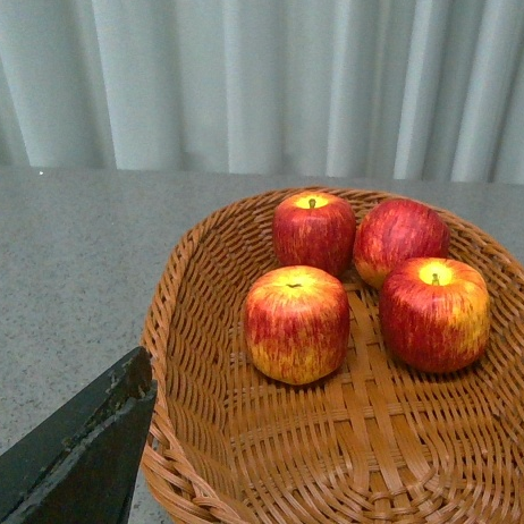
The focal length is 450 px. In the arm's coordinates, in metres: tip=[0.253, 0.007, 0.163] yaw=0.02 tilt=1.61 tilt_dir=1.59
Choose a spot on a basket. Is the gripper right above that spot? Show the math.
Basket: pixel (361, 457)
Spot straight below the gripper: below the picture
Offset right in the picture ≈ 0.032 m
Offset up in the picture ≈ 0.082 m
Picture right, in the arm's axes = (cos(yaw), sin(yaw)) = (cos(0.02), sin(0.02)) = (1.000, 0.020)
Picture up, in the arm's axes = (-sin(yaw), cos(yaw)) = (-0.020, 1.000)
Move = offset right × picture right + offset up × picture up = 0.032 × (1.000, 0.020) + 0.082 × (-0.020, 1.000) = (0.030, 0.083) m
Target = tip + move = (0.253, 0.007) + (0.030, 0.083) = (0.283, 0.090) m
Distance to move = √(0.030² + 0.083²) = 0.088 m
Lined up (within 0.02 m)? 0.088 ≥ 0.02, so no
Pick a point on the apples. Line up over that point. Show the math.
Apples: pixel (295, 323)
Spot straight below the gripper: below the picture
Offset right in the picture ≈ -0.004 m
Offset up in the picture ≈ 0.125 m
Picture right, in the arm's axes = (cos(yaw), sin(yaw)) = (cos(0.02), sin(0.02)) = (1.000, 0.020)
Picture up, in the arm's axes = (-sin(yaw), cos(yaw)) = (-0.020, 1.000)
Move = offset right × picture right + offset up × picture up = -0.004 × (1.000, 0.020) + 0.125 × (-0.020, 1.000) = (-0.007, 0.125) m
Target = tip + move = (0.253, 0.007) + (-0.007, 0.125) = (0.246, 0.132) m
Distance to move = √((-0.007)² + 0.125²) = 0.125 m
Already lined up (within 0.02 m)? 0.125 ≥ 0.02, so no
